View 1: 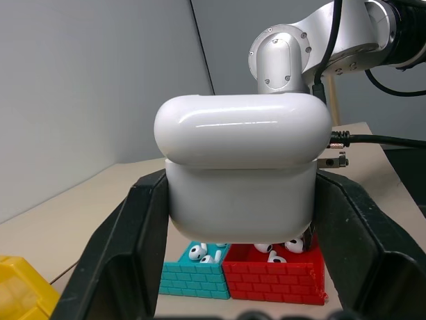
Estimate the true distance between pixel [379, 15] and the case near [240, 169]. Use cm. 25.0
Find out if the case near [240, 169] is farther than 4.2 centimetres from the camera yep
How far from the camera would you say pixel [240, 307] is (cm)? 20.8
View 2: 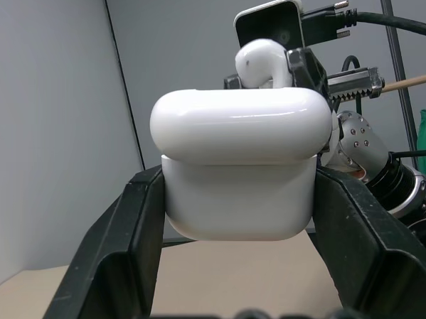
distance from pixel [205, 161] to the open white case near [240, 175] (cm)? 1.3
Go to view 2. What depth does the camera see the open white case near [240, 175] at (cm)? 8.7
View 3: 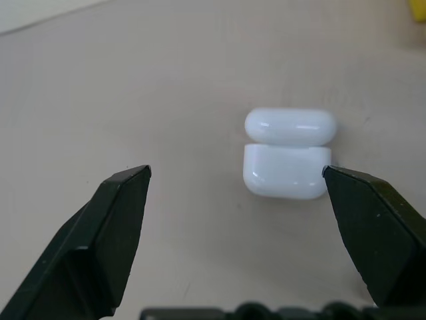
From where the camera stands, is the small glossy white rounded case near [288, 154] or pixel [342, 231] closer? pixel [342, 231]
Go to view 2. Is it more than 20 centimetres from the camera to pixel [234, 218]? nope
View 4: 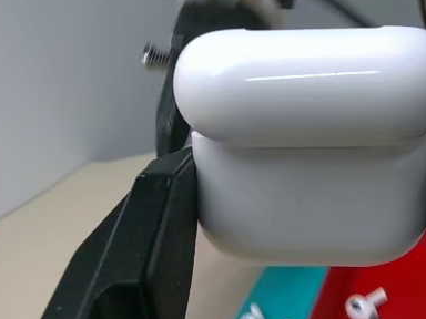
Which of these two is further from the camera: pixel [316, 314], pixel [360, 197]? pixel [316, 314]
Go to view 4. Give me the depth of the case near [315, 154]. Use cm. 8.3
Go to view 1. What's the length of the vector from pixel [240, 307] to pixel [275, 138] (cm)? 18.0
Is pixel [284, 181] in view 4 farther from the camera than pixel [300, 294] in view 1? nope
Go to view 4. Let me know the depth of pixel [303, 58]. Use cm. 7.2
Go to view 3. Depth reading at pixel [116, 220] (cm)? 6.8
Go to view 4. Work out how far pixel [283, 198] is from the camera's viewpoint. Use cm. 8.6
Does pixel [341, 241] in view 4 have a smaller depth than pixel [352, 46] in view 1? yep
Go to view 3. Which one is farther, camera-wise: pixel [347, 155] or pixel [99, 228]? pixel [347, 155]
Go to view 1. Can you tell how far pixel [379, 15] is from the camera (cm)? 24.3
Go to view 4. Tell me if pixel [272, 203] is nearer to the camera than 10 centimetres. yep
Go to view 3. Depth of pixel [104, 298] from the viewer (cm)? 6.6
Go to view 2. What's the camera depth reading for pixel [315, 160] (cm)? 8.6
